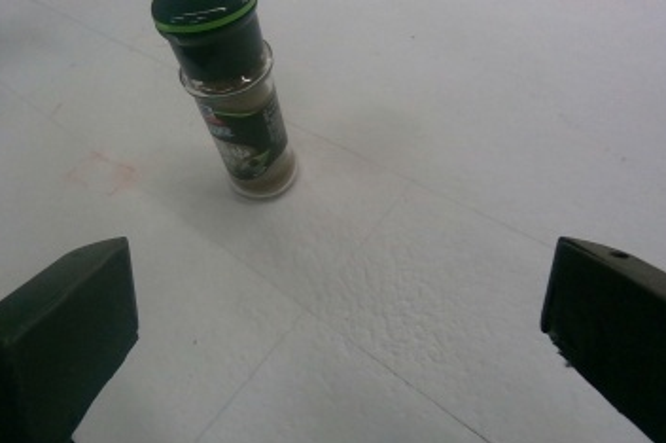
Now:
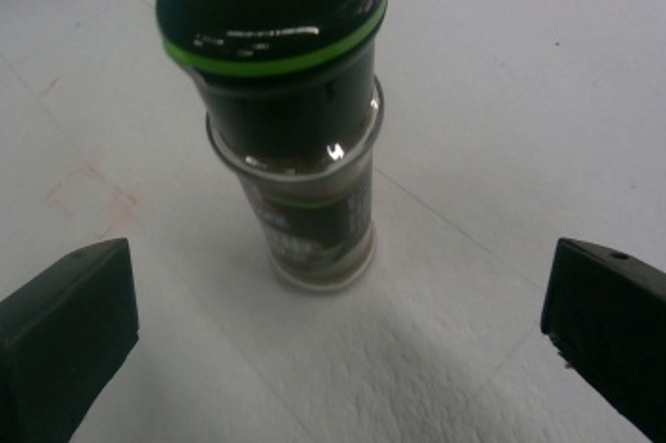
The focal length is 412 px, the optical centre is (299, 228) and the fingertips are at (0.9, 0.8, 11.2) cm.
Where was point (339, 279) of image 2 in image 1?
[275, 187]
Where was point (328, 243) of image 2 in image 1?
[259, 149]
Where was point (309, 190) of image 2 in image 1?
[238, 103]
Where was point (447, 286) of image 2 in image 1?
[346, 185]
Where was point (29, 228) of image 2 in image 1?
[56, 199]
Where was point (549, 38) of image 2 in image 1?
[407, 33]
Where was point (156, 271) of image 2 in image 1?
[153, 208]
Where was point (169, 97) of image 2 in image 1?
[148, 103]
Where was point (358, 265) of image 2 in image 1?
[286, 177]
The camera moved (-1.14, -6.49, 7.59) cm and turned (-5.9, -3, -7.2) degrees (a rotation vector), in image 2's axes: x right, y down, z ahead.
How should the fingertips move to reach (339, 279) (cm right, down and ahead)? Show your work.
Match in image 1: (275, 187)
Lens distortion: small
Without the rotation = (275, 187) rotated by (5.9, 3, 7.2) degrees = (304, 142)
Shift in y = 142 - 279 = -137 px
Pixels from centre = 142 - 228 = -86 px
Depth = (focal length * move down - pixels from centre * move ahead) / shift = (412 * (-6.49) - (-86) * 7.59) / (-137) = (-2673.88 - (-652.74)) / (-137) = -2021.14 / (-137) = 14.8 cm
Right of the camera = (x - centre x) * depth / focal length = (339 - 299) * 14.8 / 412 = 1.4 cm
Down from the camera = (y - centre y) * depth / focal length = (279 - 228) * 14.8 / 412 = 1.8 cm
From the fingertips = (right, down, depth) - fingertips = (1.4, 1.8, 14.8) - (0.9, 0.8, 11.2) = (0.5, 1.0, 3.6) cm
Between the fingers? no
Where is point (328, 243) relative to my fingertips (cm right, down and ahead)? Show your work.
Match in image 1: (259, 149)
Lens distortion: small
Without the rotation = (259, 149) rotated by (5.9, 3, 7.2) degrees = (293, 101)
Shift in y = 101 - 243 = -142 px
Pixels from centre = 101 - 228 = -127 px
Depth = (focal length * move down - pixels from centre * move ahead) / shift = (412 * (-6.49) - (-127) * 7.59) / (-142) = (-2673.88 - (-963.93)) / (-142) = -1709.95 / (-142) = 12.0 cm
Right of the camera = (x - centre x) * depth / focal length = (328 - 299) * 12.0 / 412 = 0.8 cm
Down from the camera = (y - centre y) * depth / focal length = (243 - 228) * 12.0 / 412 = 0.4 cm
From the fingertips = (right, down, depth) - fingertips = (0.8, 0.4, 12.0) - (0.9, 0.8, 11.2) = (-0.1, -0.4, 0.8) cm
Between the fingers? maybe
